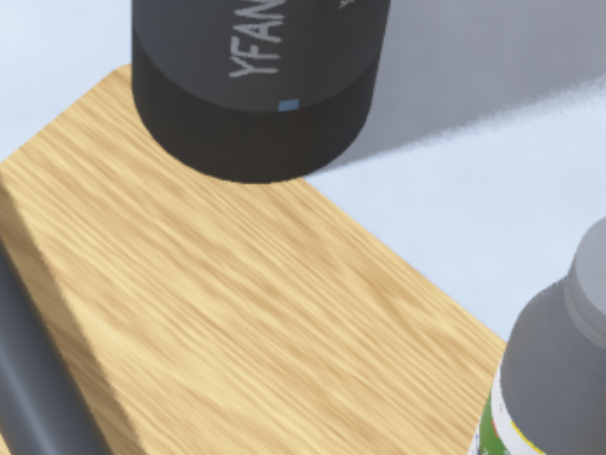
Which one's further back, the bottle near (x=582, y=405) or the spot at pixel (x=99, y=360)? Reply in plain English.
My answer is the spot at pixel (x=99, y=360).
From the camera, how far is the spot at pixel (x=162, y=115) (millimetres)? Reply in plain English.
603 millimeters or so.
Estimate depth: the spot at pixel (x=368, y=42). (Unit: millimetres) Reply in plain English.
The spot at pixel (x=368, y=42) sits about 576 millimeters away.
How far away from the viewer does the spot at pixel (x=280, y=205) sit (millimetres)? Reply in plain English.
It's about 611 millimeters away.
